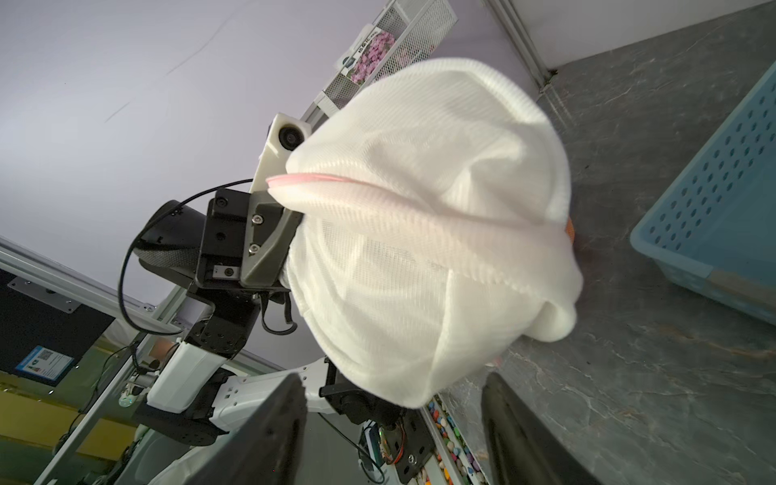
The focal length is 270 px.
end effector to the light blue perforated basket near [707, 229] axial (cm)	20.0
the light blue perforated basket near [707, 229] horizontal side vs hand	right
